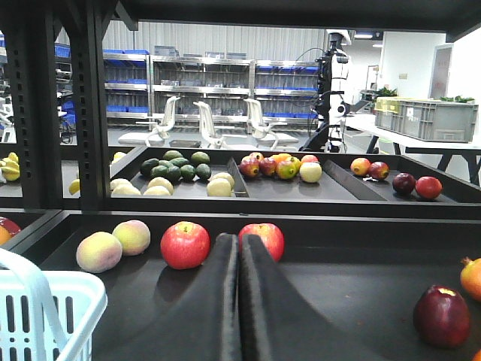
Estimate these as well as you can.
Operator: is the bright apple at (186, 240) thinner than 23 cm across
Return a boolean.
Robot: True
